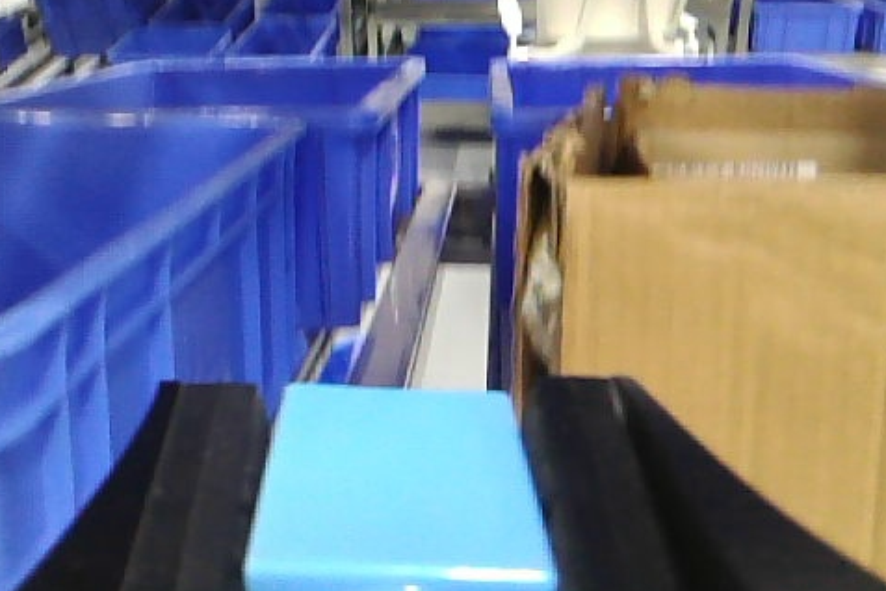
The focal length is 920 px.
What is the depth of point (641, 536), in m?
0.085
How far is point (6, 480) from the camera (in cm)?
26.4
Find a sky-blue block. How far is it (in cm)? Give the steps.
Pixel: (398, 552)
Opposite edges: (253, 528), (543, 528)
Size in pixels = 543 - 253 = 290 px
Actual size ~ 2.8 cm
Distance = focal length * actual size / size in pixels = 920 * 2.8 / 290 = 8.9 cm
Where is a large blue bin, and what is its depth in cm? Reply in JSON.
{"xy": [6, 290], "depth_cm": 68.7}
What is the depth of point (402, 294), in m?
0.714
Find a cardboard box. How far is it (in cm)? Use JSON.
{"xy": [786, 268], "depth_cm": 30.9}
